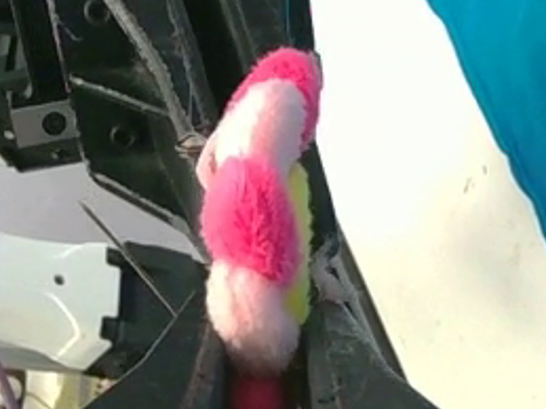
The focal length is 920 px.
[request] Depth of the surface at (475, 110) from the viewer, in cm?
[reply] 46.7 cm
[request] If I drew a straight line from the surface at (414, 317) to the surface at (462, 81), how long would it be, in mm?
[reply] 130 mm
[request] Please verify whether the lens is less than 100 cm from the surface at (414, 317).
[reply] yes
